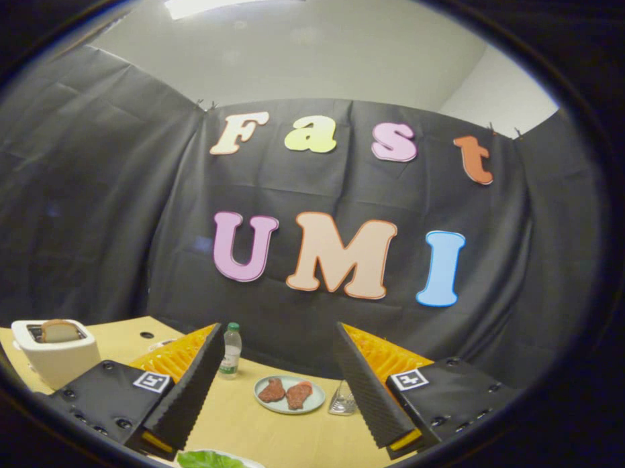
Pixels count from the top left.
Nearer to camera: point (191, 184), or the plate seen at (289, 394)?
The plate seen at (289, 394)
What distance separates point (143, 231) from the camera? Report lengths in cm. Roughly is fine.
Around 77 centimetres
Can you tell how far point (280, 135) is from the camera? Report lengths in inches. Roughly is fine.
Around 35 inches
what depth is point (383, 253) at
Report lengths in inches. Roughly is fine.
Around 28 inches
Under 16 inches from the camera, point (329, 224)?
No
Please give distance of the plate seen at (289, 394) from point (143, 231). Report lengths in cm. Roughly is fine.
Around 94 centimetres
